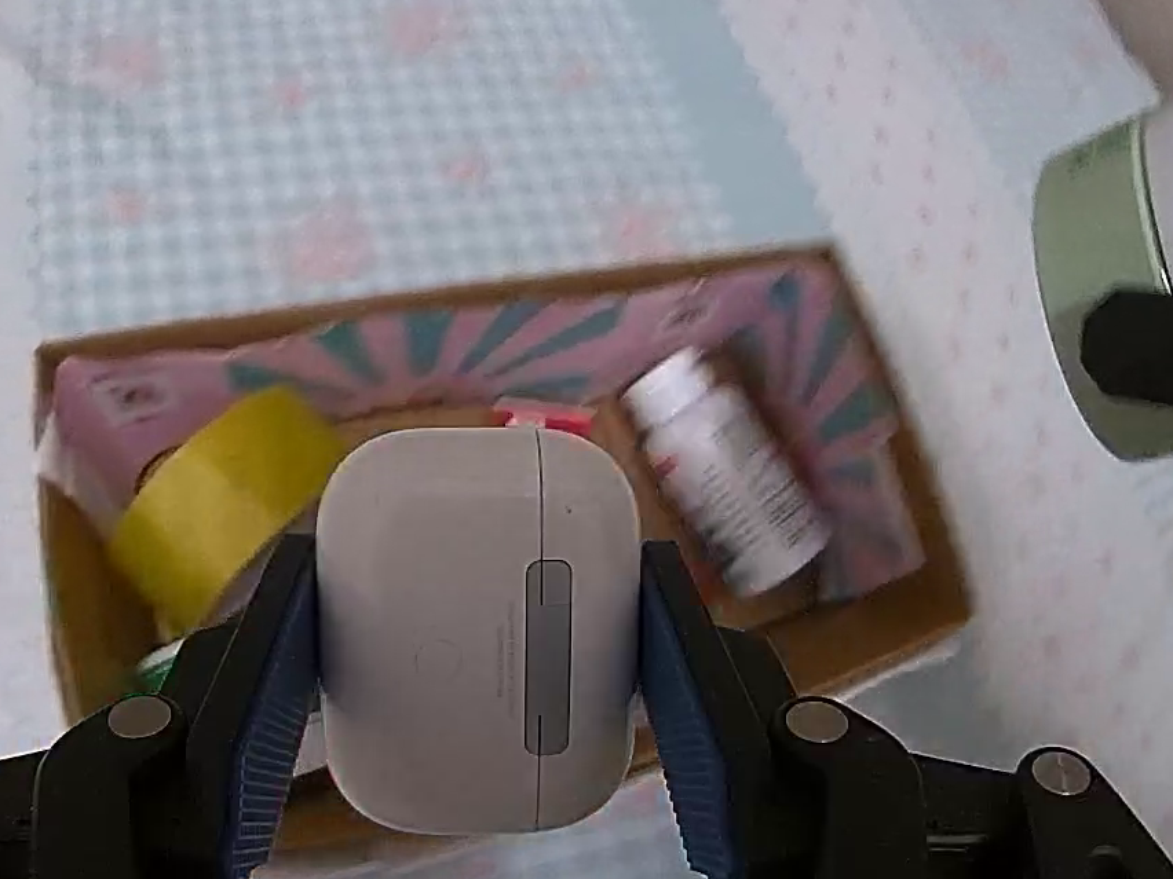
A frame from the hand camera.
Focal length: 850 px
Operator: From the camera's view, which side of the pink patterned packet @ x=466, y=337 should I push, left or right, to slide it toward the white pill bottle @ x=737, y=490?
Robot: left
Operator: If things can only be pushed leftward in the camera's view, which of the white pill bottle @ x=737, y=490 or the pink patterned packet @ x=466, y=337 should be pushed to widen the gap between them?
Robot: the pink patterned packet
Operator: A graduated filter darkens the photo progressively toward its bottom edge. Which of the pink patterned packet @ x=466, y=337 or the yellow tape roll gets darkened more?
Robot: the yellow tape roll
Operator: If the camera panned left, would the yellow tape roll's distance from the centre of the view grow?
Robot: no
